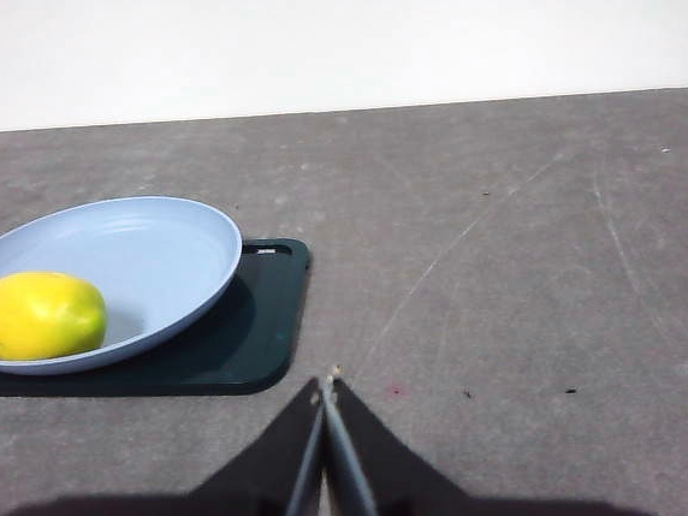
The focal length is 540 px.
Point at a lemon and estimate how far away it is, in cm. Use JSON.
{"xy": [35, 313], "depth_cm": 28.3}
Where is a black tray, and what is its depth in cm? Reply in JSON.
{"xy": [236, 351], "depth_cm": 31.9}
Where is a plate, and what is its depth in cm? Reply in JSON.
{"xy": [161, 255], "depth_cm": 40.4}
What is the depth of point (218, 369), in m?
0.31
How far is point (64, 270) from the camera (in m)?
0.40
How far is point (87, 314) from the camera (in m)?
0.29
